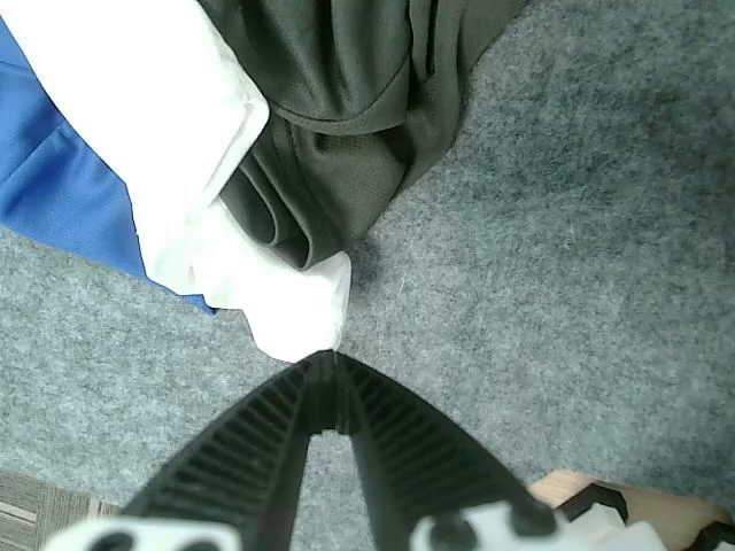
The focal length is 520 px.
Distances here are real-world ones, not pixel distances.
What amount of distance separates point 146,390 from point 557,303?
18.8 cm

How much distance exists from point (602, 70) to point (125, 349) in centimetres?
22.9

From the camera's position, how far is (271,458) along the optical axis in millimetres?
93

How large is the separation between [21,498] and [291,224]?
1422 mm

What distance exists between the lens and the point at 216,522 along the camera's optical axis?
0.256 ft

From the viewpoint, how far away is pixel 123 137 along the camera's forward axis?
167 mm

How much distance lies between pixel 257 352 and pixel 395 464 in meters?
0.151

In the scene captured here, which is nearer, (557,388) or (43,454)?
(557,388)

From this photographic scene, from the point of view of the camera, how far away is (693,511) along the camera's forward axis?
0.223 metres

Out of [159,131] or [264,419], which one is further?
[159,131]

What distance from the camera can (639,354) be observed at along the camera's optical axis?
208 millimetres

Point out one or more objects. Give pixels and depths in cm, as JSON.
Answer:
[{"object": "white shirt", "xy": [172, 115], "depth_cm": 15.5}, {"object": "blue shirt", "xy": [57, 195], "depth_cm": 20.9}, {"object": "dark olive shirt", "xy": [346, 103], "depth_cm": 16.6}]

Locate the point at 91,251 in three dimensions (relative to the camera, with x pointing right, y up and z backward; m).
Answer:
(-0.114, 0.010, -0.216)

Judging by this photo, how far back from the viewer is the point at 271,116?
0.562ft

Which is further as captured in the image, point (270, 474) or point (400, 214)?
point (400, 214)

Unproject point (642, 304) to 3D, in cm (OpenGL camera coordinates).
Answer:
(10.9, -1.1, -20.4)

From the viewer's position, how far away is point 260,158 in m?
0.171

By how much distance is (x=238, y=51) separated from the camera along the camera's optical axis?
149 mm
